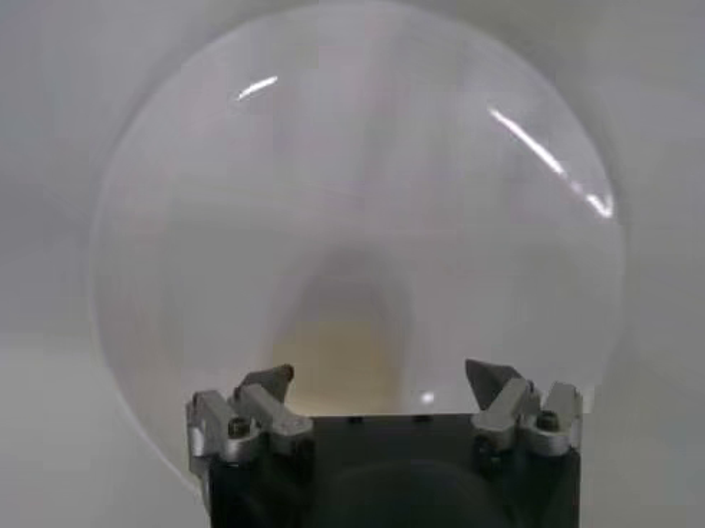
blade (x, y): Not found
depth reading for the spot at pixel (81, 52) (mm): 313
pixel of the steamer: Steamer not found
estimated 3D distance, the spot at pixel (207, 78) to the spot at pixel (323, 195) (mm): 98
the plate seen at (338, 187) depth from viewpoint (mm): 304
